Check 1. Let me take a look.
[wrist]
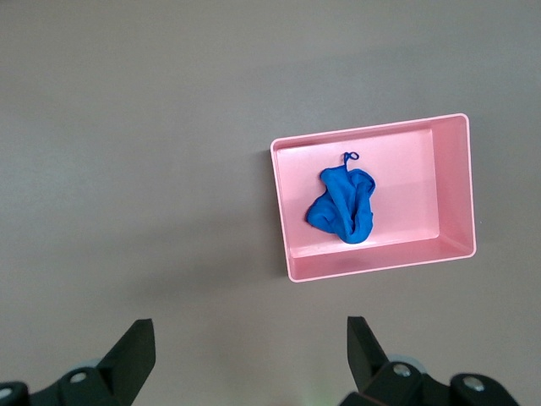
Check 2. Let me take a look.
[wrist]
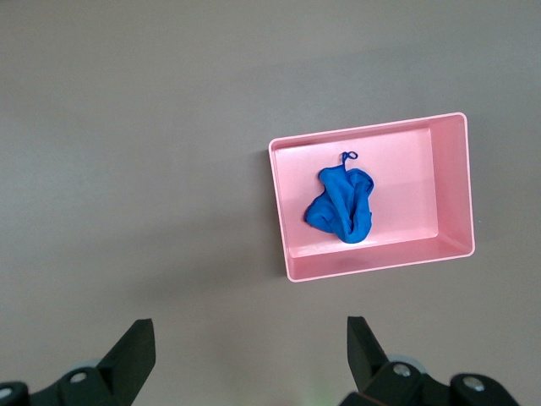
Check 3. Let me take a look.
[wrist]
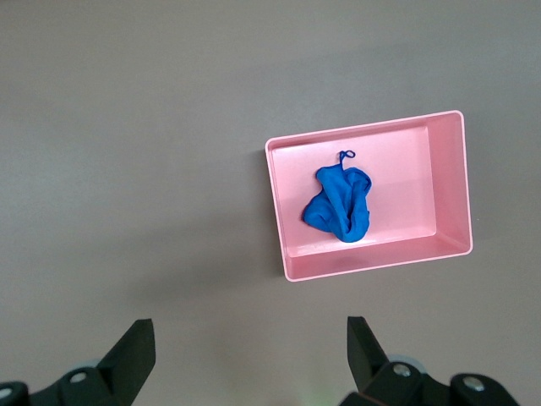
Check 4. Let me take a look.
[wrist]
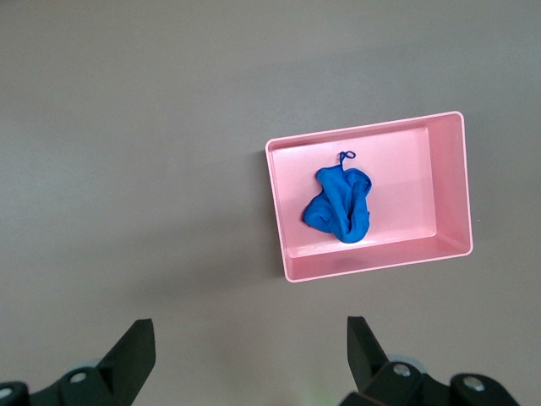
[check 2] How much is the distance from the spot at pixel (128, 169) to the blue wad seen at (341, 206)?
405 mm
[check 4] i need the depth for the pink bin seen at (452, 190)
572 mm
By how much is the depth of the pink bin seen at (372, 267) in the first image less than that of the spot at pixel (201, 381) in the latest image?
116 mm
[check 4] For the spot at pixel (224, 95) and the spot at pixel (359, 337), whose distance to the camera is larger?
the spot at pixel (224, 95)
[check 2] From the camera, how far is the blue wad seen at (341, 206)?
571 mm
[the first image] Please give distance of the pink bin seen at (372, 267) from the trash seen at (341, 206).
119 mm
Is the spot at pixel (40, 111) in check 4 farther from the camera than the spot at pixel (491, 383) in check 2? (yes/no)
yes
